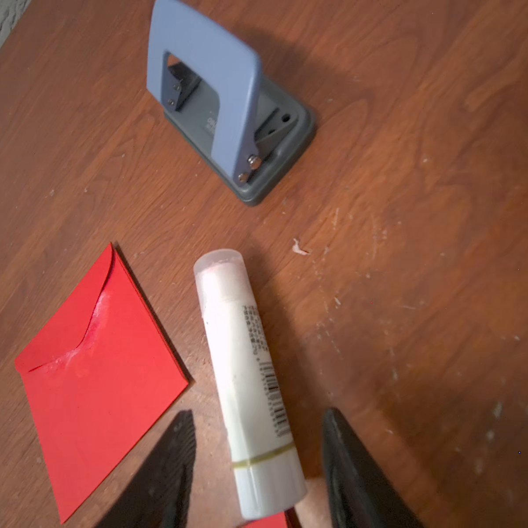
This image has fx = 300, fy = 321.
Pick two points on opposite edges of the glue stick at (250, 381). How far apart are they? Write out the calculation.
Real size ≈ 2.4 cm
Edge pixels: (217, 388), (275, 377)
Apparent size = √((275 - 217)² + (388 - 377)²) = 59 px
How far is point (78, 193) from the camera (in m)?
0.234
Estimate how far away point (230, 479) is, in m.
0.129
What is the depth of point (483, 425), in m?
0.100
